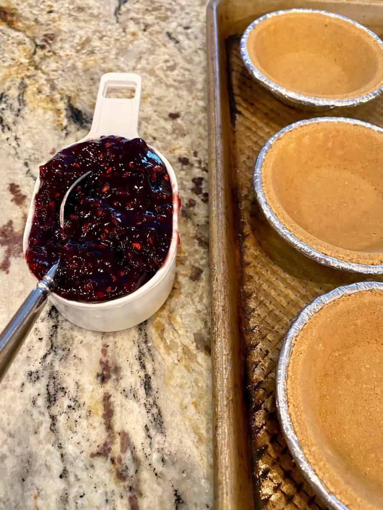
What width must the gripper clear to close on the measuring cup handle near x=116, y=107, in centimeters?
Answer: 2.9 cm.
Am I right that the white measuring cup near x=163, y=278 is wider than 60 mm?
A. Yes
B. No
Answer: A.
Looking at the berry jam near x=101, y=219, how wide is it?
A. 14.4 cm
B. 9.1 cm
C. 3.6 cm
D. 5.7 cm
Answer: B.
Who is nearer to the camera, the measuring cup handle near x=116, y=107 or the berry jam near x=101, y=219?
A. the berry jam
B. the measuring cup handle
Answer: A.
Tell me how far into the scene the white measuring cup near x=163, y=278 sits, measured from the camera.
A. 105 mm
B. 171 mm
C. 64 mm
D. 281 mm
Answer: D.
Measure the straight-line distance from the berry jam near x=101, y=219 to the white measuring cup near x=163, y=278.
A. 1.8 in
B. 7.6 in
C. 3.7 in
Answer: A.
